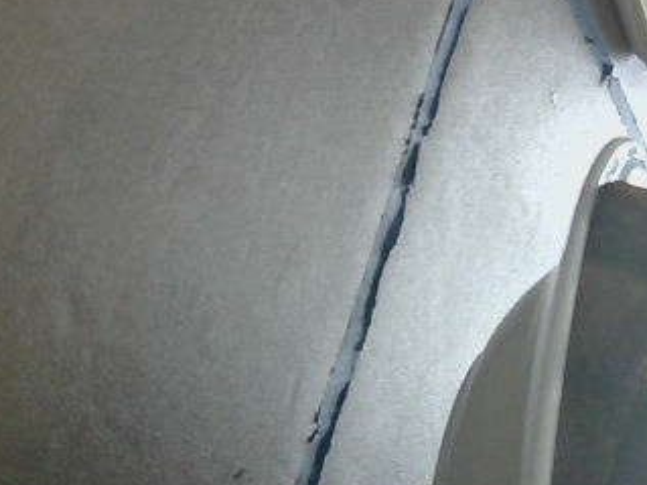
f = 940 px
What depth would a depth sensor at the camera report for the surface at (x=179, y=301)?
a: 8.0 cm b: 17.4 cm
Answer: b
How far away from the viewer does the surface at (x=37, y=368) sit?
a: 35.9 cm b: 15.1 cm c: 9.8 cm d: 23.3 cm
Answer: b
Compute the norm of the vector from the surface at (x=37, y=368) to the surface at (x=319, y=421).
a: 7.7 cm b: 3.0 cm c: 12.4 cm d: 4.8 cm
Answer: a
